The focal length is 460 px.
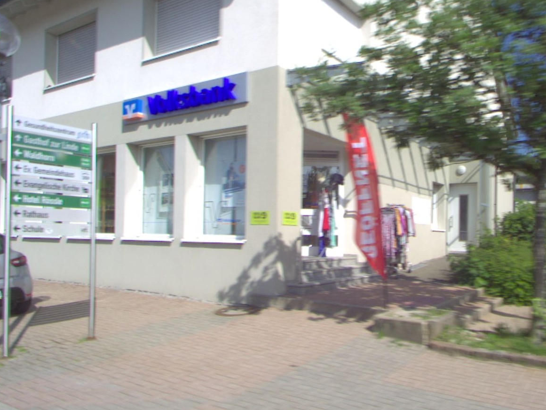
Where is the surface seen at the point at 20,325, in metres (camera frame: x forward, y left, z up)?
(7.43, 3.68, -1.72)

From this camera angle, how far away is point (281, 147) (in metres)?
7.84

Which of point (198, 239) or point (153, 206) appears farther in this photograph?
point (153, 206)

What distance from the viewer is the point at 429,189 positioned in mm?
13103

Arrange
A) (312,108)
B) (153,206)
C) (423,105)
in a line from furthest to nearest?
(153,206)
(312,108)
(423,105)

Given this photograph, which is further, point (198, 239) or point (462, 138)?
point (198, 239)

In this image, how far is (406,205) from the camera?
38.5 ft

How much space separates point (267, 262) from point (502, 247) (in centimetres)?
568

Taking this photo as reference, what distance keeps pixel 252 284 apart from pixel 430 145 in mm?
4292

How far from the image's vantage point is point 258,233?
26.1 ft

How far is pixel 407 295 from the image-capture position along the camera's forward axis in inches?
300

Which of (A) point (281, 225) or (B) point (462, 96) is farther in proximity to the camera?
(A) point (281, 225)

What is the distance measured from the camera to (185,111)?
928 centimetres

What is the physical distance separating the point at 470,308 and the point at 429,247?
5955 mm

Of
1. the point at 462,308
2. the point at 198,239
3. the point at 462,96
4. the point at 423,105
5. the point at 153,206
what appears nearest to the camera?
the point at 462,96

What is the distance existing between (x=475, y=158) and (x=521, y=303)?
4716mm

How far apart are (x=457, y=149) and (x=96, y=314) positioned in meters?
6.08

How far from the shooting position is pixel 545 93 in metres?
4.11

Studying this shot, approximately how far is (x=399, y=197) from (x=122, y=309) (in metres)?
6.86

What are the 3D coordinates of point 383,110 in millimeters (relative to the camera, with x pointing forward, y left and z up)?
(4924, -1193, 981)

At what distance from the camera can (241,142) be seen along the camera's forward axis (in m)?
9.15

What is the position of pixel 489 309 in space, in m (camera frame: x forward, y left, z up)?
(7.40, -3.69, -1.72)

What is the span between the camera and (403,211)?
33.4ft
